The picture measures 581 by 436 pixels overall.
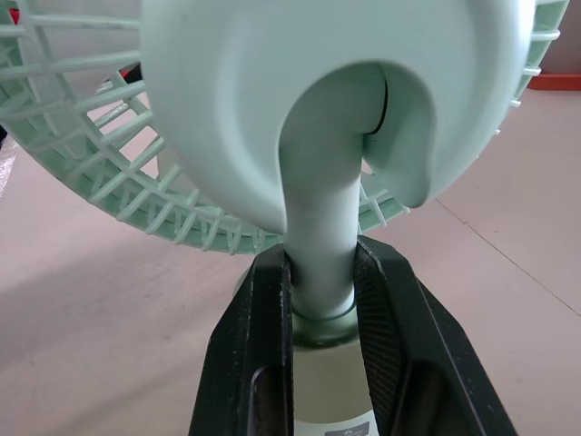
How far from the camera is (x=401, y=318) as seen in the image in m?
0.063

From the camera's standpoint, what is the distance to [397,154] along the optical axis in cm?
6.1

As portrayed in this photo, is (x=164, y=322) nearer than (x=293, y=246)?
No

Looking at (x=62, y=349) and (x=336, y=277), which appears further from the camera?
(x=62, y=349)

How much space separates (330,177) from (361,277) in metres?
0.028

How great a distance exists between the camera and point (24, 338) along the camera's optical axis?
245 mm

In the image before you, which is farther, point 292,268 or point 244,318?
point 292,268

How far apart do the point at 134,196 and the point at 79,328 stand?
20.3 centimetres

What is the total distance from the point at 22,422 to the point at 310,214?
0.761ft

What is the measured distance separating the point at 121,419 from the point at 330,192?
0.194m

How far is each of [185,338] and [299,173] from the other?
19.0 cm

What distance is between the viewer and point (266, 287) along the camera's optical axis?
0.069 metres

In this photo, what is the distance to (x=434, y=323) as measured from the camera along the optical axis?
6.3cm

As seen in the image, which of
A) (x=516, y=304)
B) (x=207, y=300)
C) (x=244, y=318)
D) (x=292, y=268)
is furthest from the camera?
(x=207, y=300)

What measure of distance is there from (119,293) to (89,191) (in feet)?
0.666

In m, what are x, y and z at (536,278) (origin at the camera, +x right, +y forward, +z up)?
(0.146, 0.209, -0.036)

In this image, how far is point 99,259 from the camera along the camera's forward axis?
11.57 inches

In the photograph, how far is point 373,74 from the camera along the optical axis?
5.7cm

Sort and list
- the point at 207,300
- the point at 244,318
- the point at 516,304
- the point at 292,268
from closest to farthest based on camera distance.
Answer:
the point at 244,318 < the point at 292,268 < the point at 516,304 < the point at 207,300

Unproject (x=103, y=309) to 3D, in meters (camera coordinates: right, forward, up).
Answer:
(-0.134, 0.252, -0.065)

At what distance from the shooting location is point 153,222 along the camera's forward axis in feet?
0.305

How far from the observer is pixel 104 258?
0.963ft

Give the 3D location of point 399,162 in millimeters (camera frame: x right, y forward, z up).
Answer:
(18, 61, 10)
